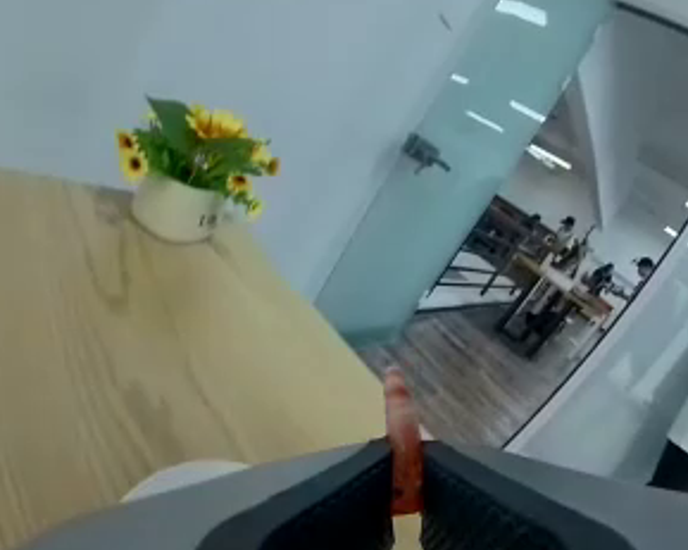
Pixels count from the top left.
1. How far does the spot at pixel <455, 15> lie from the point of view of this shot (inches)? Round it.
38 in.
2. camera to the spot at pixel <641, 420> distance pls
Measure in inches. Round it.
47 in.
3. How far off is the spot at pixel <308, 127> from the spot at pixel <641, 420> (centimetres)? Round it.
178 cm.
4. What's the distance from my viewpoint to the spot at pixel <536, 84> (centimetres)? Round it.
141 cm.
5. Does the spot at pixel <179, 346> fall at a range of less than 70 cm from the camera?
Yep.
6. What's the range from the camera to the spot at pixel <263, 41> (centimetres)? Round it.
75 cm.
